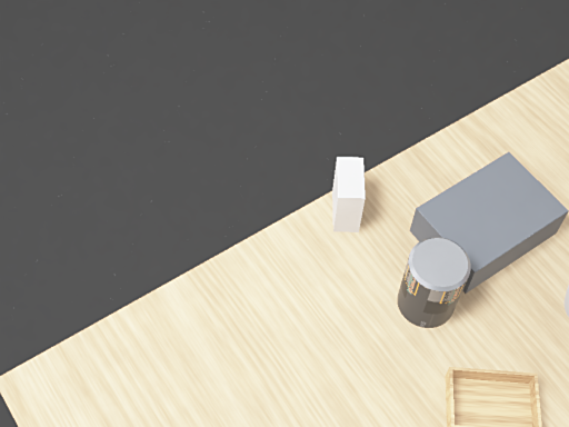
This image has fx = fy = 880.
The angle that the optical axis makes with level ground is 58 deg.
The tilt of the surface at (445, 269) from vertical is 90 deg.
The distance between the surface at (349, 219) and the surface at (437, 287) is 0.182 m.
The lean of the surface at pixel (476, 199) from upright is 90 deg.
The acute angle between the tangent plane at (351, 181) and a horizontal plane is 0 deg.
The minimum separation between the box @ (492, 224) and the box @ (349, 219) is 0.069 m.
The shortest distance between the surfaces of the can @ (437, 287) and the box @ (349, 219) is 0.096 m.
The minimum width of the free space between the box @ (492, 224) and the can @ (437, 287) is 0.015 m.
